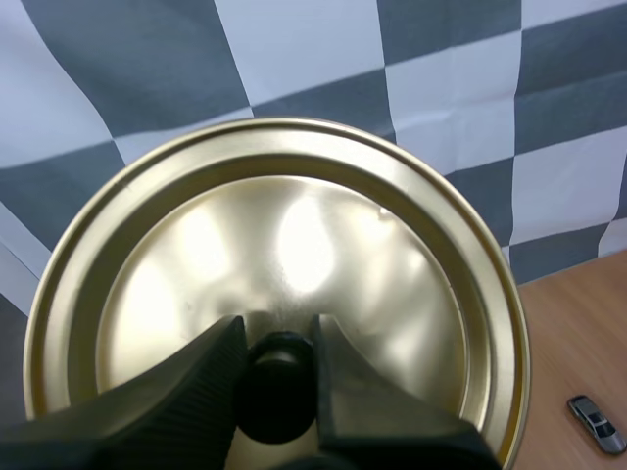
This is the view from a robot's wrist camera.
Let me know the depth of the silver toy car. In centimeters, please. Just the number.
42.7

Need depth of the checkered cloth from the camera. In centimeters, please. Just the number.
46.4

